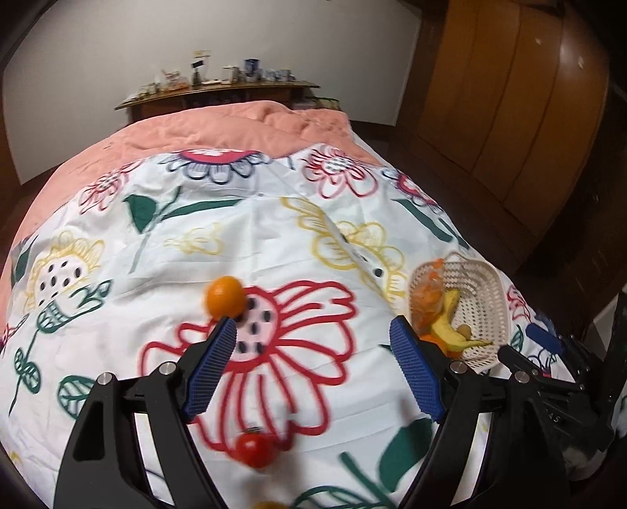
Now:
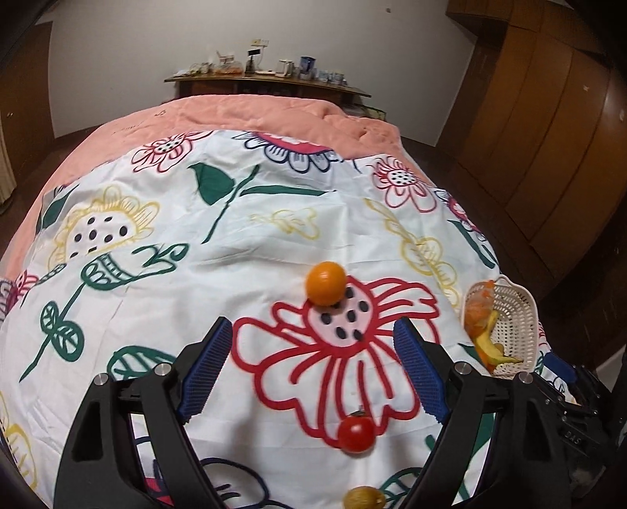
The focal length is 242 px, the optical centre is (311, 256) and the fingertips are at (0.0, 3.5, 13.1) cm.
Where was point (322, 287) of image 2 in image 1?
[219, 303]
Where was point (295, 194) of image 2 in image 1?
[209, 209]
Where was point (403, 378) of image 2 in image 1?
[308, 390]
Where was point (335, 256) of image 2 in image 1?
[240, 267]
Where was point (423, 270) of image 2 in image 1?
[340, 265]
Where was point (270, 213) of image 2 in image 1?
[182, 235]
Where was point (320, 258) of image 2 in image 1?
[223, 272]
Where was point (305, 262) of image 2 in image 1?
[208, 279]
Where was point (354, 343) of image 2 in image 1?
[255, 357]
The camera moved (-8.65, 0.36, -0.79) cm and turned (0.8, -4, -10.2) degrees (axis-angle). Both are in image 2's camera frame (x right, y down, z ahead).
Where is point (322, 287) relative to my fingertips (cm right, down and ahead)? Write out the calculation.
Same point in image 1: (219, 303)
Lens distortion: too large to triangulate
Depth ≈ 21.3 cm
Right of the camera = (x − centre x) × depth / focal length = (322 − 311) × 21.3 / 242 = 1.0 cm
Down from the camera = (y − centre y) × depth / focal length = (287 − 256) × 21.3 / 242 = 2.7 cm
Offset = (right, down, depth) − fingertips = (1.0, 2.7, 21.3) − (0.0, 3.5, 13.1) = (1.0, -0.8, 8.2) cm
Would closing now pinch that exact spot? no
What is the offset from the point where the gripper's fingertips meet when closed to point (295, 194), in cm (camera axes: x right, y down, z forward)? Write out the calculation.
Same point in image 1: (209, 209)
Lens distortion: too large to triangulate
Depth ≈ 34.0 cm
Right of the camera ≈ -2.3 cm
Down from the camera ≈ -9.0 cm
Offset = (right, down, depth) − fingertips = (-2.3, -9.0, 34.0) − (0.0, 3.5, 13.1) = (-2.3, -12.5, 20.9) cm
Would closing now pinch that exact spot? no
